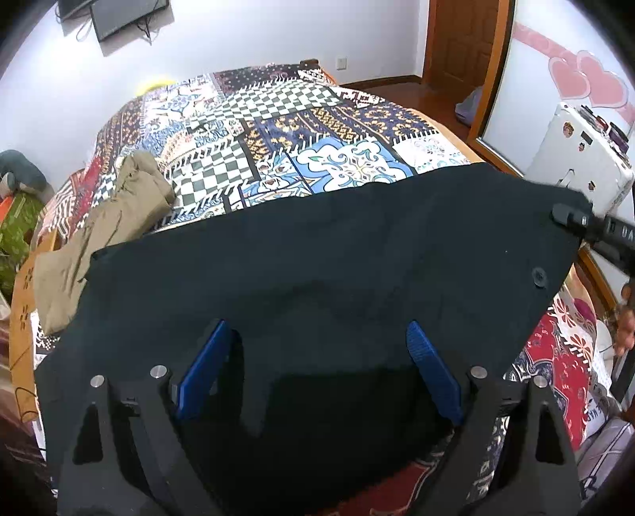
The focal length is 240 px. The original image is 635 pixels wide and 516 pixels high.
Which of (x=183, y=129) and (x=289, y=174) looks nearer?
(x=289, y=174)

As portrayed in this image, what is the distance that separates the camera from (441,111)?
1.44m

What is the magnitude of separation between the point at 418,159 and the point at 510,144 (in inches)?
47.78

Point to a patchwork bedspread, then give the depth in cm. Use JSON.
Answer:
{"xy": [278, 131], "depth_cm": 30.2}

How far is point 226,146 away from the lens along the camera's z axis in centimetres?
30.1

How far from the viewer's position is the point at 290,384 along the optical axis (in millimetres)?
115

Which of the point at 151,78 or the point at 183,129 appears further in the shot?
the point at 151,78

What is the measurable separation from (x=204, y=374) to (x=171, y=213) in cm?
22.3

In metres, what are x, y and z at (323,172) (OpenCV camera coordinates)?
(0.005, -0.093, 0.262)

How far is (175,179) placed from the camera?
0.904ft

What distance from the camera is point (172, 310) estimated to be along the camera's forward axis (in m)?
0.14

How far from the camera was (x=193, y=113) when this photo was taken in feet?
1.41

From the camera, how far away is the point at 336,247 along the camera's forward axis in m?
0.16

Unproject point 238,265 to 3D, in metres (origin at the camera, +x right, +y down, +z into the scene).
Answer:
(-0.053, 0.006, 0.155)

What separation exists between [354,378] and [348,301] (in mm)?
45

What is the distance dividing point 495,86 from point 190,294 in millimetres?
1471

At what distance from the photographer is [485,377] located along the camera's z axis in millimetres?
62

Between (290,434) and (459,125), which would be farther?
(459,125)

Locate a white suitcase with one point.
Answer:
(584, 163)
